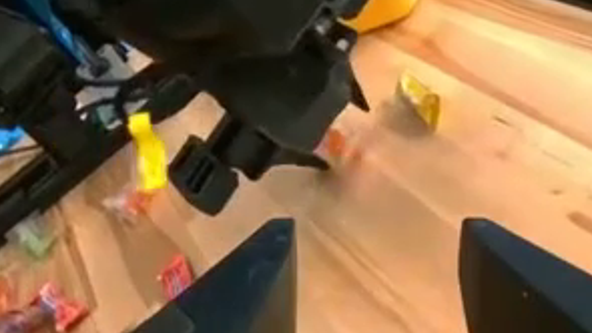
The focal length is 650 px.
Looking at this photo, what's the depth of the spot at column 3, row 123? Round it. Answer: 0.60 meters.
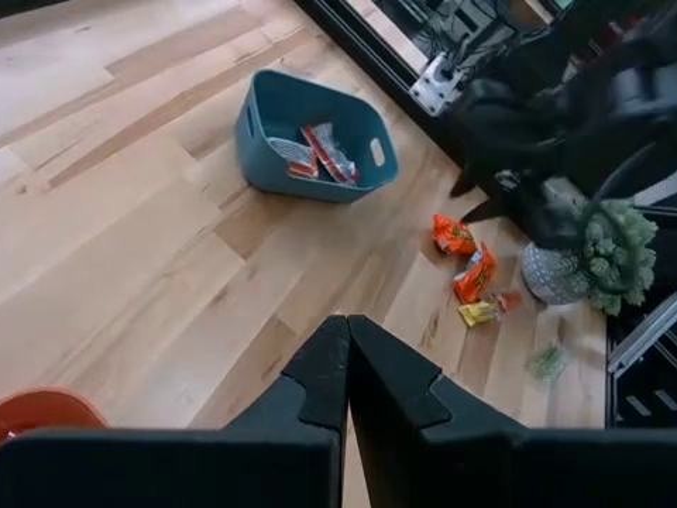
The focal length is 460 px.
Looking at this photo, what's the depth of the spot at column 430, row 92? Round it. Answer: 0.67 meters.
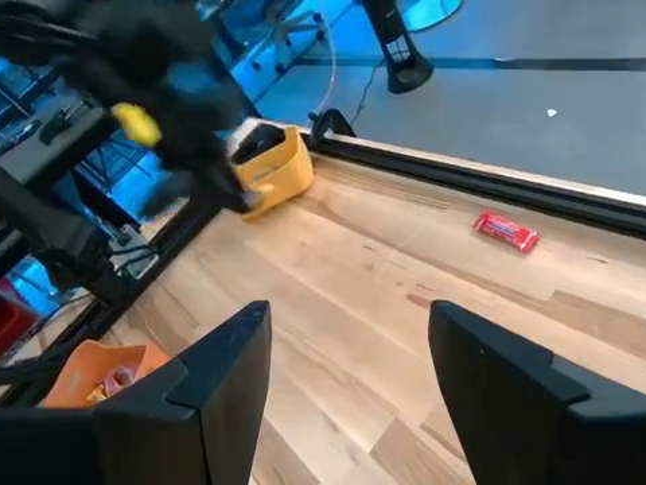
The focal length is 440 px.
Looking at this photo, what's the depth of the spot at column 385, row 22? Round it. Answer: 2.15 meters.
